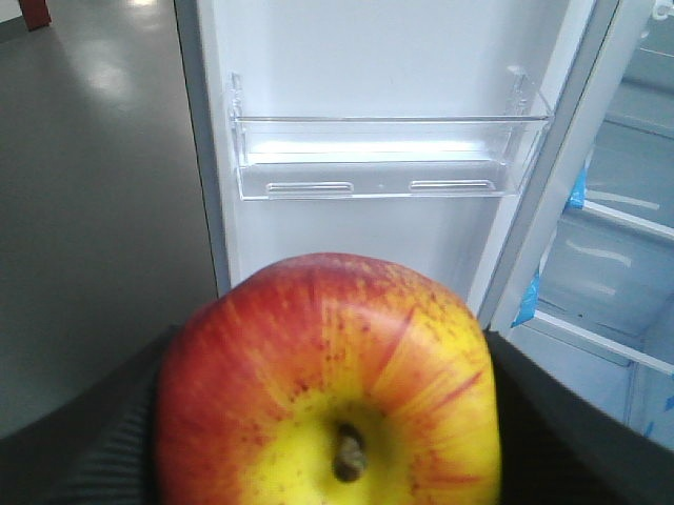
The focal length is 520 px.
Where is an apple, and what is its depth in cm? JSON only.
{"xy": [333, 383], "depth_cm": 8.5}
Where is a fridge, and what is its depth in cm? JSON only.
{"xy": [478, 144], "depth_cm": 53.7}
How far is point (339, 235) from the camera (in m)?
0.62
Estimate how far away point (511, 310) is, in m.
0.73
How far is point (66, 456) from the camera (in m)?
0.07
